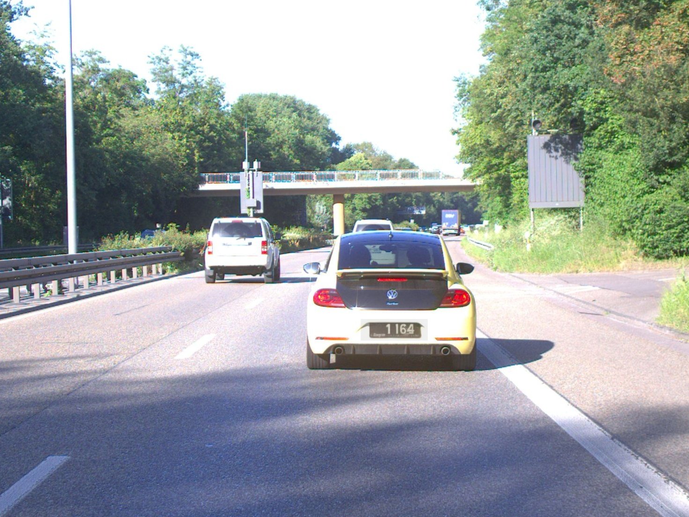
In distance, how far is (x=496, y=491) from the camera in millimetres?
9530

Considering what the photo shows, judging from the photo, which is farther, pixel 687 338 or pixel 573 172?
pixel 573 172

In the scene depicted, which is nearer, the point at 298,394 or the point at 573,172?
the point at 298,394

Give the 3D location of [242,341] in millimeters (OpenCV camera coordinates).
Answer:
(-1367, 1109, 21556)

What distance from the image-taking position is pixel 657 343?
21798mm

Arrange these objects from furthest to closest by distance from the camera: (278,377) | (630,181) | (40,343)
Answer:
(630,181), (40,343), (278,377)

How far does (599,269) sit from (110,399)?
33516mm

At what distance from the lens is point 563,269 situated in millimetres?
48627

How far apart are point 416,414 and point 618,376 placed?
416 centimetres

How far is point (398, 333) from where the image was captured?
50.2 feet

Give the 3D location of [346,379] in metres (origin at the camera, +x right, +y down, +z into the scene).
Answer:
(0.02, 1.22, 16.26)

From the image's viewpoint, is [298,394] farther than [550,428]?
Yes

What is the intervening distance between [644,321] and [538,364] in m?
8.88

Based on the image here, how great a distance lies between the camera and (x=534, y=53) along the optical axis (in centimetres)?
5611

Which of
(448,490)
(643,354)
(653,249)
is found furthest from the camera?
(653,249)

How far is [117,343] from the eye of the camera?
2136 cm

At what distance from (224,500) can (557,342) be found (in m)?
13.2

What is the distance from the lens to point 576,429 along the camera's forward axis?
41.4 feet

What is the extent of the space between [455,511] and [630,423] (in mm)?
4433

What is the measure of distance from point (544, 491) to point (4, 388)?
7323mm

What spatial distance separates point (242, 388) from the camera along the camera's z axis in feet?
50.9

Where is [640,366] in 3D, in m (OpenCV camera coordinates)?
(3.37, 1.22, 18.41)

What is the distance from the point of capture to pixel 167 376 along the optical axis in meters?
16.7
